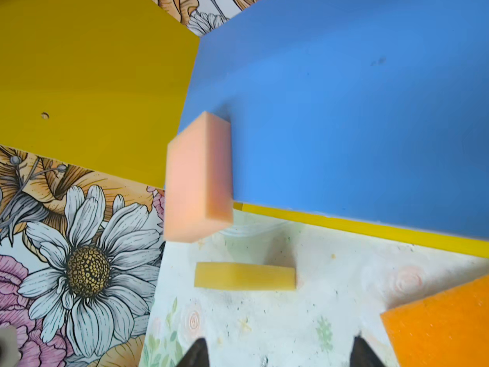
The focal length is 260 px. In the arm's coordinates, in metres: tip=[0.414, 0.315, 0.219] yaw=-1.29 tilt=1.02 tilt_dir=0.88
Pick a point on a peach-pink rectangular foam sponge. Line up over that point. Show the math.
Peach-pink rectangular foam sponge: pixel (198, 211)
Going straight down, the gripper lands at: (423, 316)
Error right in the picture ≈ -0.116 m
Error up in the picture ≈ 0.079 m
Picture right, in the arm's axes = (cos(yaw), sin(yaw)) = (cos(-1.29), sin(-1.29)) = (0.277, -0.961)
Picture up, in the arm's axes = (-sin(yaw), cos(yaw)) = (0.961, 0.277)
Move = error right × picture right + error up × picture up = -0.116 × (0.277, -0.961) + 0.079 × (0.961, 0.277) = (0.044, 0.133) m
Target = tip + move = (0.414, 0.315) + (0.044, 0.133) = (0.458, 0.448) m
Length of the move = √(0.044² + 0.133²) = 0.140 m
Lined up before the move (within 0.02 m)? 0.140 ≥ 0.02, so no
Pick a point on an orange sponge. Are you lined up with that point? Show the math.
Orange sponge: pixel (479, 338)
Going straight down, the gripper lands at: (423, 316)
Error right in the picture ≈ 0.037 m
Error up in the picture ≈ -0.012 m
Picture right, in the arm's axes = (cos(yaw), sin(yaw)) = (cos(-1.29), sin(-1.29)) = (0.277, -0.961)
Picture up, in the arm's axes = (-sin(yaw), cos(yaw)) = (0.961, 0.277)
Move = error right × picture right + error up × picture up = 0.037 × (0.277, -0.961) + (-0.012) × (0.961, 0.277) = (-0.001, -0.039) m
Target = tip + move = (0.414, 0.315) + (-0.001, -0.039) = (0.413, 0.276) m
Length of the move = √((-0.001)² + (-0.039)²) = 0.039 m
Lined up (within 0.02 m)? 0.039 ≥ 0.02, so no
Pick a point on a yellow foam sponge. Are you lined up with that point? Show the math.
Yellow foam sponge: pixel (227, 276)
Going straight down, the gripper lands at: (423, 316)
Error right in the picture ≈ -0.155 m
Error up in the picture ≈ 0.034 m
Picture right, in the arm's axes = (cos(yaw), sin(yaw)) = (cos(-1.29), sin(-1.29)) = (0.277, -0.961)
Picture up, in the arm's axes = (-sin(yaw), cos(yaw)) = (0.961, 0.277)
Move = error right × picture right + error up × picture up = -0.155 × (0.277, -0.961) + 0.034 × (0.961, 0.277) = (-0.010, 0.158) m
Target = tip + move = (0.414, 0.315) + (-0.010, 0.158) = (0.404, 0.473) m
Length of the move = √((-0.010)² + 0.158²) = 0.158 m
Lined up (within 0.02 m)? 0.158 ≥ 0.02, so no
